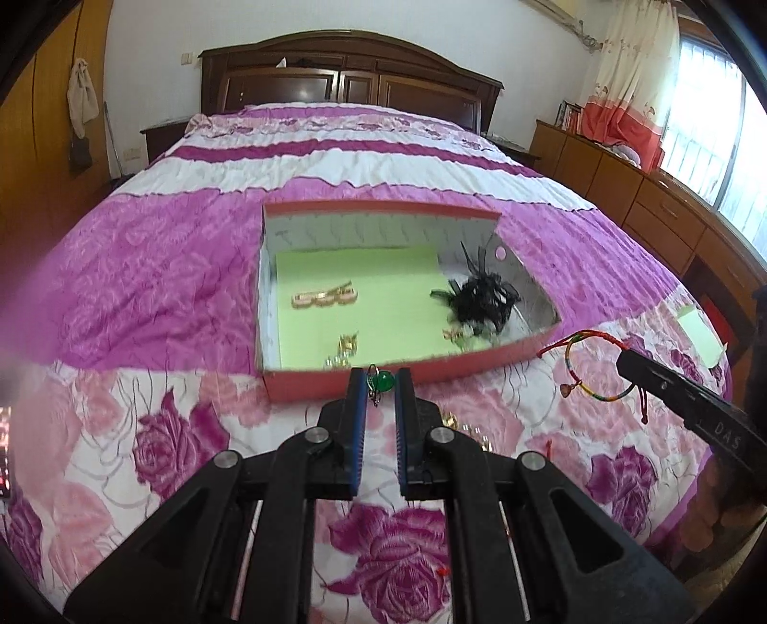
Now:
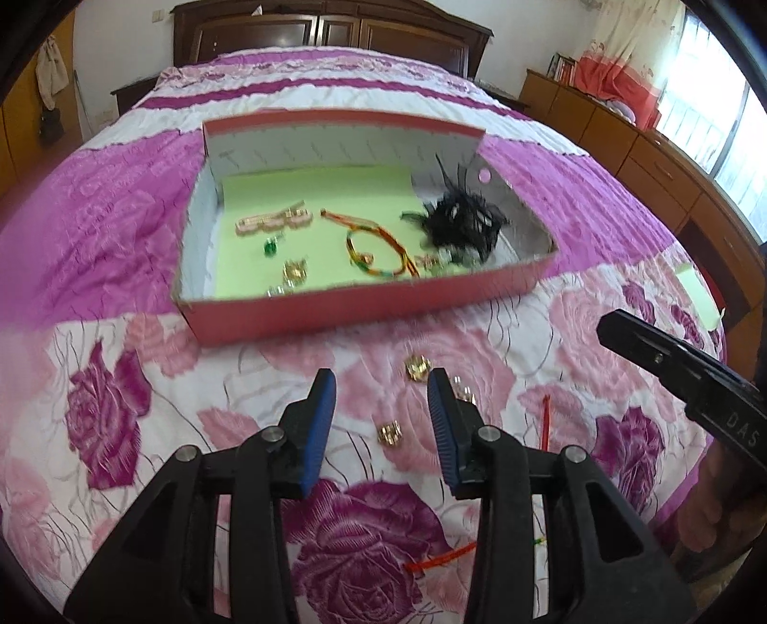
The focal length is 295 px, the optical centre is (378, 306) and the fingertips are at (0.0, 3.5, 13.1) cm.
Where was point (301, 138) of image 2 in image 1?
[347, 223]
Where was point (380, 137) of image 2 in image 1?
[414, 223]
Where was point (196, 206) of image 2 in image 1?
[261, 282]
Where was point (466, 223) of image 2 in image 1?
[485, 299]
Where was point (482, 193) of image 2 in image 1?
[498, 270]
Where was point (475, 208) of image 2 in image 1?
[492, 287]
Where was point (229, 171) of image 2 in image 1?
[283, 247]
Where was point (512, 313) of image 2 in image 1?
[522, 375]
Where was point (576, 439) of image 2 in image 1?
[574, 474]
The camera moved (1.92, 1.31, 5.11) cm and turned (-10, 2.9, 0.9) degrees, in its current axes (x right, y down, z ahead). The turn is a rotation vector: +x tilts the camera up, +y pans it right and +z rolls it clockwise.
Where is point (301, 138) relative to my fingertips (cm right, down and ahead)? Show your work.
Same point in image 1: (347, 223)
Lens distortion: too large to triangulate
Estimated depth ≈ 22.2 cm
Right of the camera ≈ -6.8 cm
Down from the camera ≈ -14.7 cm
From the fingertips = (right, down, depth) - fingertips = (-6.8, -14.7, 22.2) - (0.0, 3.5, 13.1) = (-6.8, -18.2, 9.1) cm
Between the fingers? no
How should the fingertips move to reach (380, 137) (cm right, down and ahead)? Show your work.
Same point in image 1: (414, 223)
Lens distortion: too large to triangulate
Estimated depth ≈ 24.2 cm
Right of the camera ≈ 0.2 cm
Down from the camera ≈ -15.8 cm
From the fingertips = (right, down, depth) - fingertips = (0.2, -15.8, 24.2) - (0.0, 3.5, 13.1) = (0.2, -19.3, 11.1) cm
Between the fingers? no
